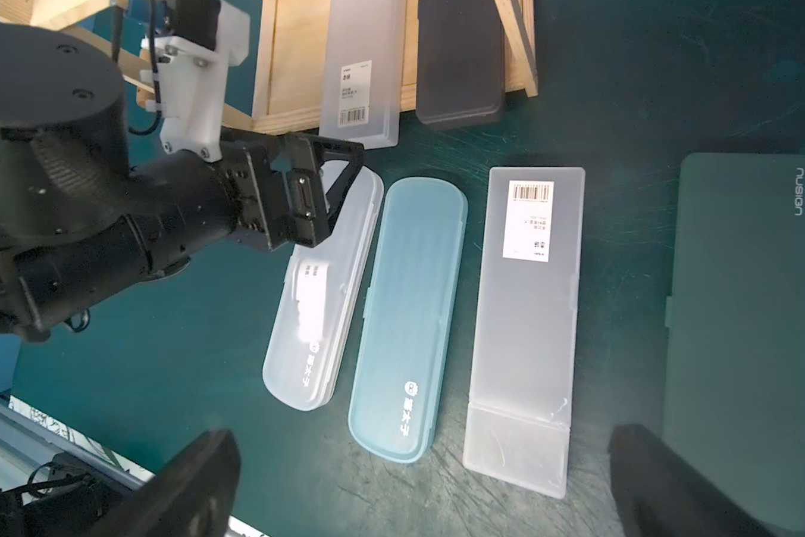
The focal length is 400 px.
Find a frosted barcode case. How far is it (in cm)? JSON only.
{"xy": [516, 448], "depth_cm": 27.7}
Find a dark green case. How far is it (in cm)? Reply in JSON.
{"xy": [742, 302], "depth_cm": 24.4}
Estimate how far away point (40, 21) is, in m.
0.259
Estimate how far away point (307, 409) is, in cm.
36.6
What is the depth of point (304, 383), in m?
0.368
